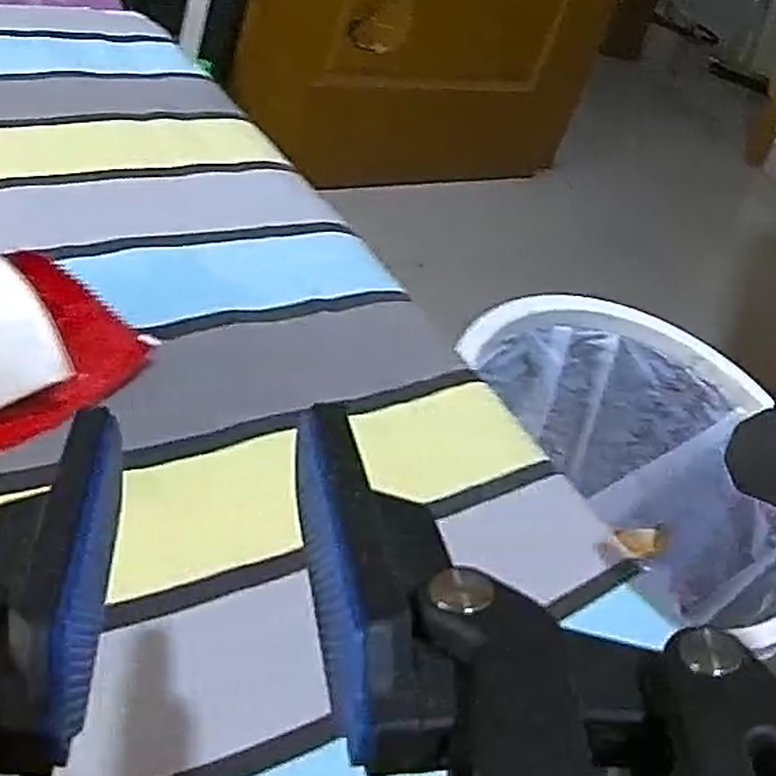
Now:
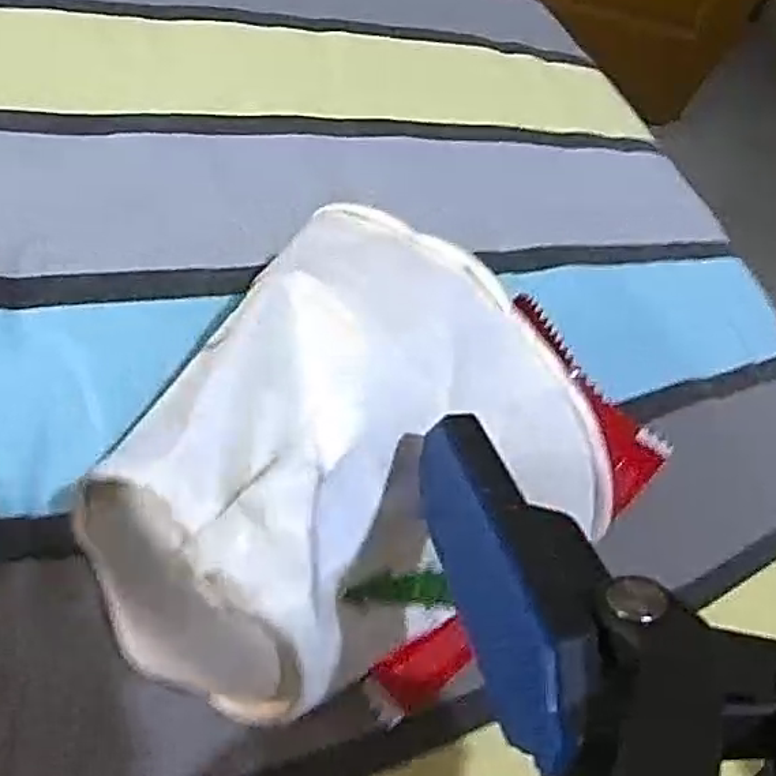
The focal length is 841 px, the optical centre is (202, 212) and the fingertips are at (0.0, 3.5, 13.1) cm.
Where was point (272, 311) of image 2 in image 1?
out of view
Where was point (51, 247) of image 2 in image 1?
out of view
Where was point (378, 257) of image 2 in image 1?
out of view
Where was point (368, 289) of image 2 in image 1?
out of view
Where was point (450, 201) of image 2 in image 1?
[51, 220]
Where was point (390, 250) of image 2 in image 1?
out of view
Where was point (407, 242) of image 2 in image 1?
out of view
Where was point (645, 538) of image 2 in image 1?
[148, 407]
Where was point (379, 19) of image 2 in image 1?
[39, 114]
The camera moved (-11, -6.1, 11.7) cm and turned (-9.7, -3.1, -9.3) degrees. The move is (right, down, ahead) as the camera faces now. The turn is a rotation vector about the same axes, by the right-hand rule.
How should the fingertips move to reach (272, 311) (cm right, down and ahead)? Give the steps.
In image 1: out of view, so can't triangulate
Depth by eye ≈ 13.6 cm
Right of the camera = (x - centre x) · depth / focal length = (272 - 202) · 13.6 / 841 = 1.1 cm
Down from the camera = (y - centre y) · depth / focal length = (311 - 212) · 13.6 / 841 = 1.6 cm
From the fingertips = (right, down, depth) - fingertips = (1.1, 1.6, 13.6) - (0.0, 3.5, 13.1) = (1.1, -1.9, 0.5) cm
Between the fingers? maybe
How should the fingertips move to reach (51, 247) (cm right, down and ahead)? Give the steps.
In image 1: out of view, so can't triangulate
Depth by eye ≈ 17.6 cm
Right of the camera = (x - centre x) · depth / focal length = (51 - 202) · 17.6 / 841 = -3.2 cm
Down from the camera = (y - centre y) · depth / focal length = (247 - 212) · 17.6 / 841 = 0.7 cm
From the fingertips = (right, down, depth) - fingertips = (-3.2, 0.7, 17.6) - (0.0, 3.5, 13.1) = (-3.2, -2.8, 4.5) cm
Between the fingers? no
